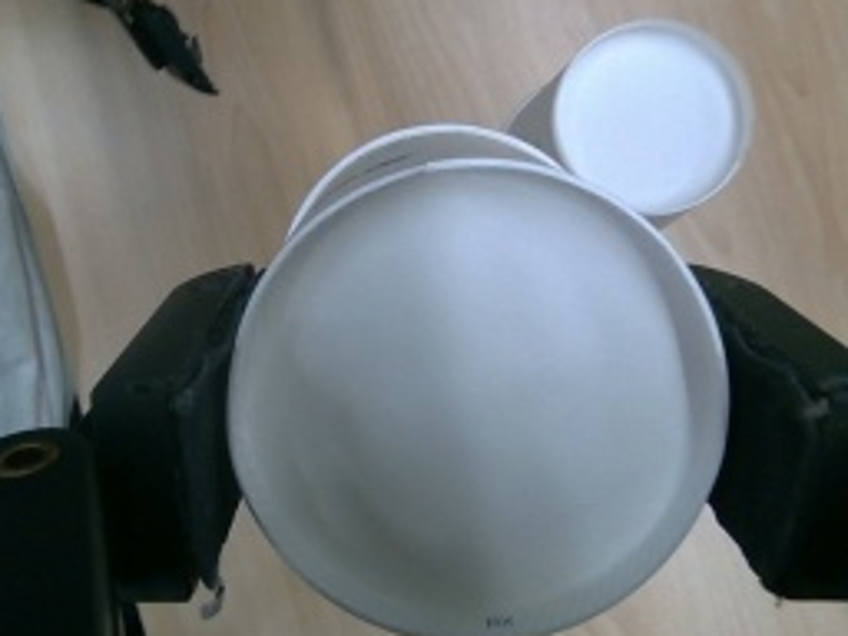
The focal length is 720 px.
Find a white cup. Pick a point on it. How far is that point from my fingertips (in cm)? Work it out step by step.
Where the fingertips would meet: at (459, 319), depth ≈ 11.2 cm
White cup: at (640, 117), depth ≈ 20.5 cm
Ahead = object depth − fingertip depth = 20.5 − 11.2 = 9.3 cm
Right of the fingertips ≈ 5.9 cm
Down from the fingertips ≈ -5.2 cm
Distance = √(ahead² + right² + down²) = √(9.3² + 5.9² + (-5.2)²) = 12.2 cm
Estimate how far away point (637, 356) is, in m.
0.07
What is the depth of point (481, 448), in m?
0.08
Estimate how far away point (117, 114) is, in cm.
38.7
